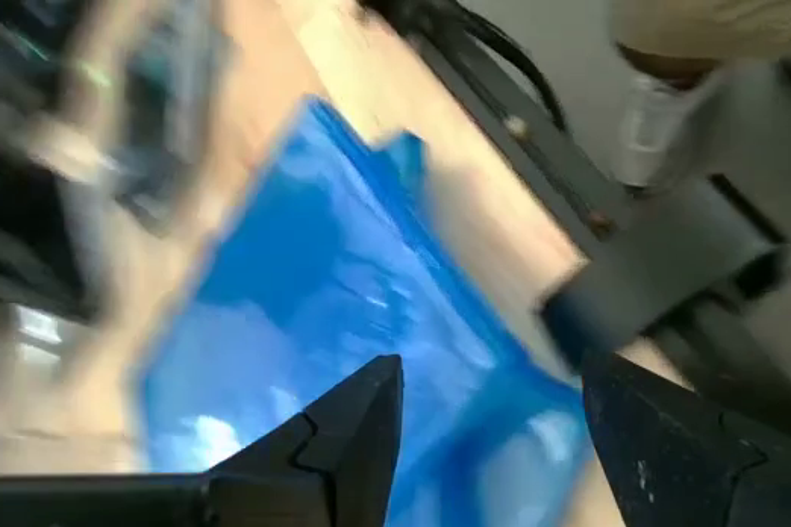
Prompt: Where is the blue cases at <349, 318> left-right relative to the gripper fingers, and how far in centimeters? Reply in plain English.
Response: 3.9 cm left to line up with the blue cases at <349, 318>.

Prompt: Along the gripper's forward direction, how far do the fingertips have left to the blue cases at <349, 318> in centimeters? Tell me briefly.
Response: Approximately 4.1 cm.

